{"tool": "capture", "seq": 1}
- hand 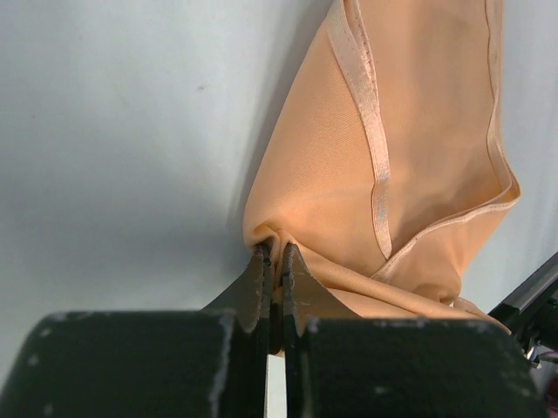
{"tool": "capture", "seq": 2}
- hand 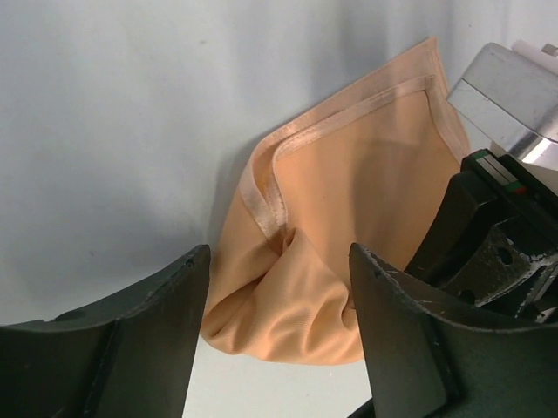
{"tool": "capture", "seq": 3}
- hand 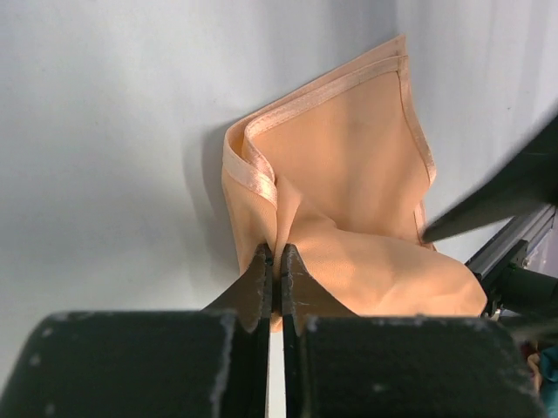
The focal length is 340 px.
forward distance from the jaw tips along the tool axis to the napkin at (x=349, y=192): 6 centimetres
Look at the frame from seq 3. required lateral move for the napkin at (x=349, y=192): right
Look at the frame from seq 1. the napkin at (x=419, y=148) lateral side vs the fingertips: right
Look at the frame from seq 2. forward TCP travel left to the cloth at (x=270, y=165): 4 centimetres
